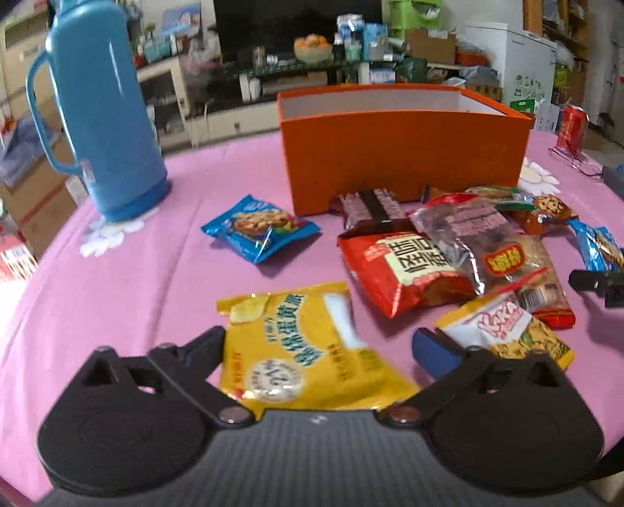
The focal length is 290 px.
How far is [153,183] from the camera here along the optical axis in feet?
1.166

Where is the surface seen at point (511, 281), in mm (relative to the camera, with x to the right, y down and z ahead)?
(129, 16, 166)

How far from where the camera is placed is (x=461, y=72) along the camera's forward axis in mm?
1357

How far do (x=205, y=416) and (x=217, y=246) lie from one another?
9.24 inches

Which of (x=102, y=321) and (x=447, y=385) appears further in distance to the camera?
(x=102, y=321)

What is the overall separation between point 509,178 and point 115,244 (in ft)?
1.649

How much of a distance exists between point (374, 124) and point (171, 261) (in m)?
0.234

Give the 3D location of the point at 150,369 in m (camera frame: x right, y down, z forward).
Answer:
(-0.055, 0.036, 0.076)

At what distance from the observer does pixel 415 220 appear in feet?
0.697

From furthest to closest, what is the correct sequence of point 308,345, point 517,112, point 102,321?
point 517,112 > point 102,321 > point 308,345

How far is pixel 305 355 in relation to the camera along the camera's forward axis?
0.127m

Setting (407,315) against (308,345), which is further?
(407,315)

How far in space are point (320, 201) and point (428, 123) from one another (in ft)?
0.438

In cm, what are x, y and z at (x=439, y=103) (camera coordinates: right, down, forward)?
(18.2, -23.7, 37.5)

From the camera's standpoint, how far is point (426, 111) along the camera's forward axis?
232 mm

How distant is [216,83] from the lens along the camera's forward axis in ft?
4.539

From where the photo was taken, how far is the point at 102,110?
25.9 centimetres

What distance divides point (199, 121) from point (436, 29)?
162.0cm

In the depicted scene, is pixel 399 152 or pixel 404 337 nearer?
pixel 404 337

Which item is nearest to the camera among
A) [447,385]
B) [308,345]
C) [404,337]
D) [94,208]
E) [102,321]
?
[447,385]

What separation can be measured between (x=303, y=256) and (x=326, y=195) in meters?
0.072

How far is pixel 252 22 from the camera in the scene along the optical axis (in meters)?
1.274

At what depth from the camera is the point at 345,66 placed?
137.4 cm
